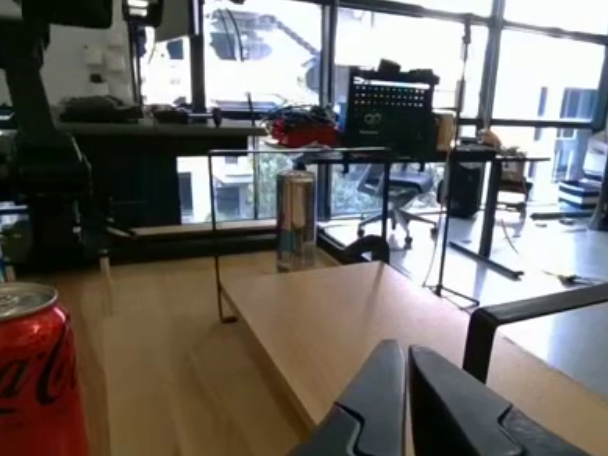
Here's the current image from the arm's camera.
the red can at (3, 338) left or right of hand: left
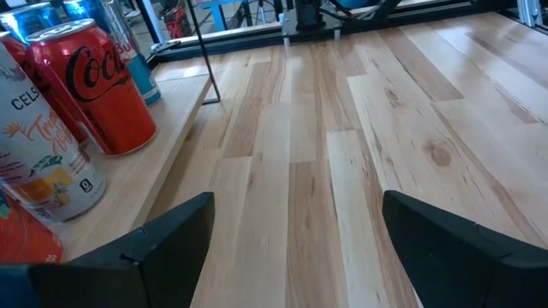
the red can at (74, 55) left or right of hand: left
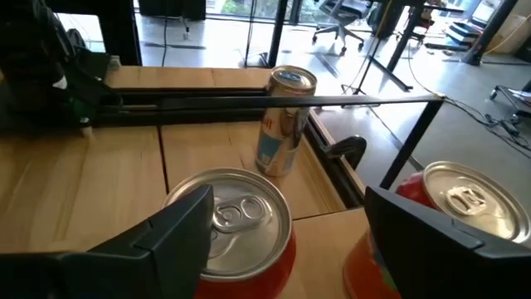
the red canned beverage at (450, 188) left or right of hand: right
